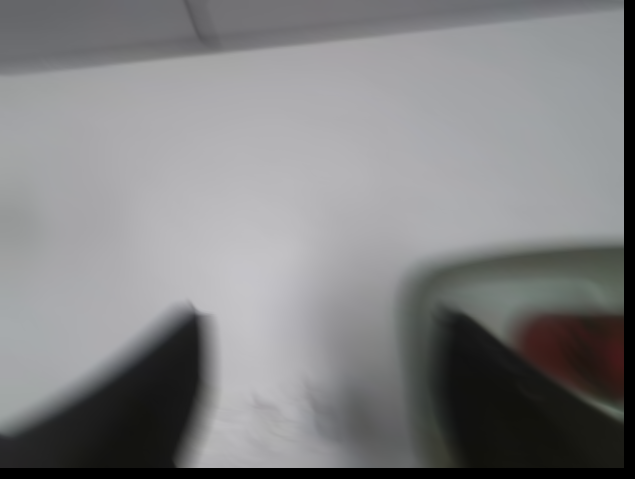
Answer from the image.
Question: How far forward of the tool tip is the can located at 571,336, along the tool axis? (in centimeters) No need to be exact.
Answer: 18 centimeters

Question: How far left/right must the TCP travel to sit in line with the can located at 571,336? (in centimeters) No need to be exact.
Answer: 17 centimeters right

